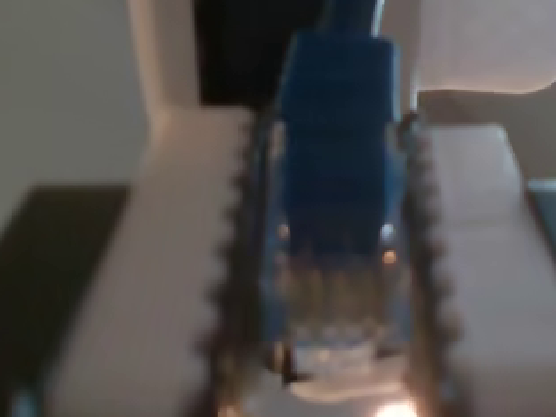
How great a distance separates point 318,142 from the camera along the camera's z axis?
112 millimetres

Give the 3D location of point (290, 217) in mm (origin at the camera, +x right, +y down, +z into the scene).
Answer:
(1, 1, 107)

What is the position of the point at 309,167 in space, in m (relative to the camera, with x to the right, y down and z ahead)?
(0.003, -0.004, 0.109)

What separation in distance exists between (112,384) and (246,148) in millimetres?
37

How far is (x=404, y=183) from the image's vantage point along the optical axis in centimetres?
11.3

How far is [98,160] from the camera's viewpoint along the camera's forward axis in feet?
8.787

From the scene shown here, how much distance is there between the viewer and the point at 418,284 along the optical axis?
0.304 feet

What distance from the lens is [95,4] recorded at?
8.794ft

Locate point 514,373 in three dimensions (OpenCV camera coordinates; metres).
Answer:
(0.017, 0.012, 0.077)

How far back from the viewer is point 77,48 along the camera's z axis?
2.661 m

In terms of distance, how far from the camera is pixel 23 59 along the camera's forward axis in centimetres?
260.5

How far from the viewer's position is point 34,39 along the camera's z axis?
2621mm

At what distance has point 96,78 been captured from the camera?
105.63 inches
